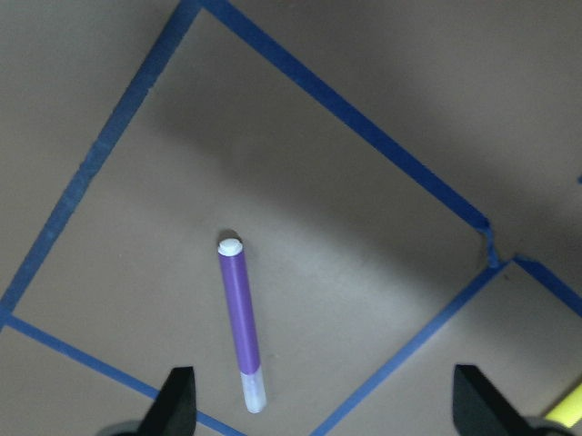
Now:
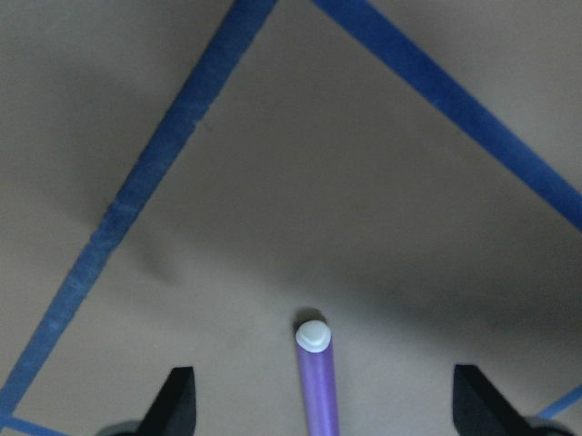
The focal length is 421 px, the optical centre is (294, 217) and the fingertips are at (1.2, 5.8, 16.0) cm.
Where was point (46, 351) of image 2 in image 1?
[42, 257]
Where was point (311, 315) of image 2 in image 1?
[228, 235]
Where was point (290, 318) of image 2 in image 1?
[214, 237]
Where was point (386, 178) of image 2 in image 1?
[272, 129]
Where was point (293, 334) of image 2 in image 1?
[216, 248]
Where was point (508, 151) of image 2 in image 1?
[348, 115]
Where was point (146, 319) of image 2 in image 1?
[115, 233]
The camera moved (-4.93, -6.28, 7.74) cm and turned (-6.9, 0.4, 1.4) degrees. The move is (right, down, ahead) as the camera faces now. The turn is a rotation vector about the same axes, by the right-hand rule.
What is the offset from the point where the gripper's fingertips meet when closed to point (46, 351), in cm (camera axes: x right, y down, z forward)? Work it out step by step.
Match in image 1: (42, 257)
Lens distortion: small
Corrected for the turn = (42, 257) rotated by (6.9, -0.4, -1.4) degrees = (40, 212)
Disparity in y = 212 - 351 = -139 px
Pixels from centre = 212 - 217 = -5 px
Depth = (focal length * move down - pixels from centre * move ahead) / disparity = (421 * (-6.28) - (-5) * 7.74) / (-139) = (-2643.88 - (-38.7)) / (-139) = -2605.18 / (-139) = 18.7 cm
Right of the camera = (x - centre x) * depth / focal length = (46 - 294) * 18.7 / 421 = -11.0 cm
Down from the camera = (y - centre y) * depth / focal length = (351 - 217) * 18.7 / 421 = 6.0 cm
Offset = (right, down, depth) - fingertips = (-11.0, 6.0, 18.7) - (1.2, 5.8, 16.0) = (-12.2, 0.2, 2.7) cm
Would closing now pinch that exact spot? no
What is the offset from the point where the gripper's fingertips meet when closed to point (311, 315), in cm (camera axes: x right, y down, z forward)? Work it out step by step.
Match in image 1: (228, 235)
Lens distortion: small
Corrected for the turn = (228, 235) rotated by (6.9, -0.4, -1.4) degrees = (225, 186)
Disparity in y = 186 - 315 = -129 px
Pixels from centre = 186 - 217 = -31 px
Depth = (focal length * move down - pixels from centre * move ahead) / disparity = (421 * (-6.28) - (-31) * 7.74) / (-129) = (-2643.88 - (-239.94)) / (-129) = -2403.94 / (-129) = 18.6 cm
Right of the camera = (x - centre x) * depth / focal length = (311 - 294) * 18.6 / 421 = 0.8 cm
Down from the camera = (y - centre y) * depth / focal length = (315 - 217) * 18.6 / 421 = 4.3 cm
Offset = (right, down, depth) - fingertips = (0.8, 4.3, 18.6) - (1.2, 5.8, 16.0) = (-0.4, -1.5, 2.6) cm
Would closing now pinch that exact spot? no
